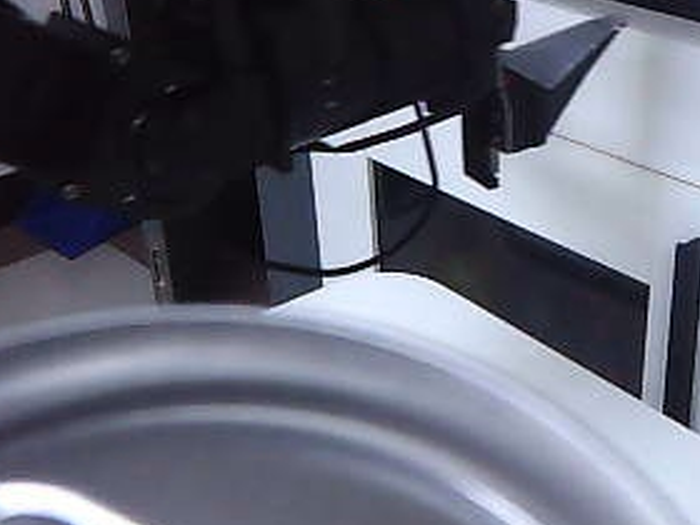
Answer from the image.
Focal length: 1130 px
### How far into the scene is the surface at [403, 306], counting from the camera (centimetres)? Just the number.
73.2

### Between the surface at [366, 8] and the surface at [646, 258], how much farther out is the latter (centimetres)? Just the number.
17.0

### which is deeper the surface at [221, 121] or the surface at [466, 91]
surface at [466, 91]

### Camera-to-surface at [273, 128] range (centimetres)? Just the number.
43.8

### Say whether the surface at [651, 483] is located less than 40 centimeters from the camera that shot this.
No

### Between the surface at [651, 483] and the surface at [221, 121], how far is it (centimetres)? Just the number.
27.2

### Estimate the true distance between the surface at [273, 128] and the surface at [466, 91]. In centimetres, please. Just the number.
10.7

